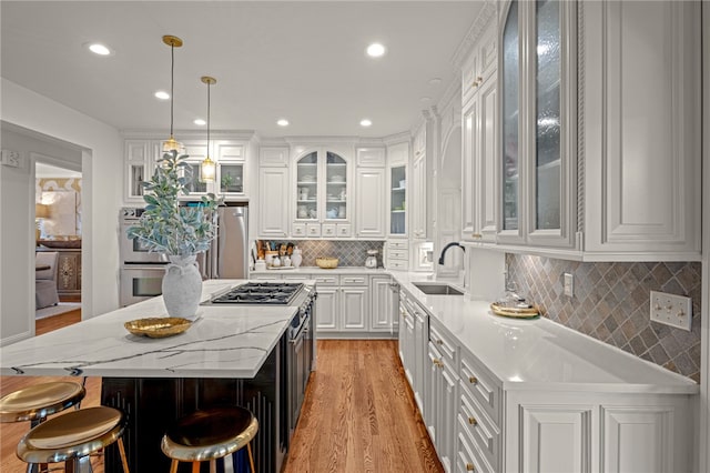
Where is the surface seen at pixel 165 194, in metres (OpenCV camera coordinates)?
(-0.92, -0.20, 1.86)

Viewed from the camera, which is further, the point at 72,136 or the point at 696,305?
the point at 72,136

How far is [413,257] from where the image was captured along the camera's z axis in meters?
4.96

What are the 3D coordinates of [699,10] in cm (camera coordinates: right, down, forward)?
(106, -69, 117)

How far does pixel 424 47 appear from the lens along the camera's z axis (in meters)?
2.75

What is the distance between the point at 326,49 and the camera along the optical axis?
9.17 ft

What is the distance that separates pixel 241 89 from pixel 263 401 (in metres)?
2.84

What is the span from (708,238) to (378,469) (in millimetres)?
1982

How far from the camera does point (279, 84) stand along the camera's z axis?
346 cm

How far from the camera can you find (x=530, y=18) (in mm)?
1618

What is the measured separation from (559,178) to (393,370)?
294cm

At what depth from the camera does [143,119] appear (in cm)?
455

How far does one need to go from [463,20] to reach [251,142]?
3351mm

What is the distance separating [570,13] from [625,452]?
1.45 meters

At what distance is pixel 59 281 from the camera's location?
26.3ft

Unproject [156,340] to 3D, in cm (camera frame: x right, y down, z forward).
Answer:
(-86, 45, 166)

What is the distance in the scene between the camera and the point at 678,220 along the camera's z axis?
1.19 metres

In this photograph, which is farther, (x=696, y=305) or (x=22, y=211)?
(x=22, y=211)

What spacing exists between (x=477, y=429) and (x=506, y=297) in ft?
3.17

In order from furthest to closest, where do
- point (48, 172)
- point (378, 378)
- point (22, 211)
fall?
point (48, 172) → point (22, 211) → point (378, 378)

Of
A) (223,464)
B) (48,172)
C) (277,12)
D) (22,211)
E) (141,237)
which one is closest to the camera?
(223,464)

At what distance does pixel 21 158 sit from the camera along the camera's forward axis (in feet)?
15.3
